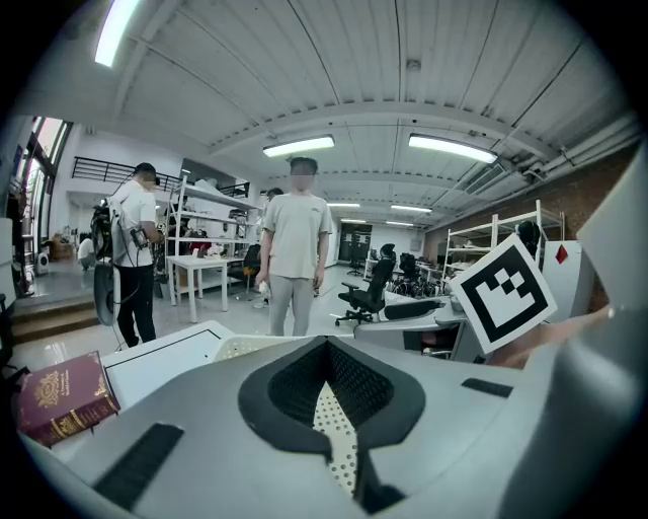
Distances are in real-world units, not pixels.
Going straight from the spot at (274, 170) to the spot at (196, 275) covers 3.0 meters.
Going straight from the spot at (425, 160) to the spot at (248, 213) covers 4.0 meters.
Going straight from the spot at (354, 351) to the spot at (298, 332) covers 1.3 meters.
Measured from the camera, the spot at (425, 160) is 2.2 meters away.
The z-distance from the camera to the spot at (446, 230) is 4.3 meters.
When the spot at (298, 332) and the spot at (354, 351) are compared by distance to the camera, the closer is the spot at (354, 351).
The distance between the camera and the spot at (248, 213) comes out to 3.5 meters.
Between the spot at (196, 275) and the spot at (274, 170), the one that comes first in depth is the spot at (196, 275).
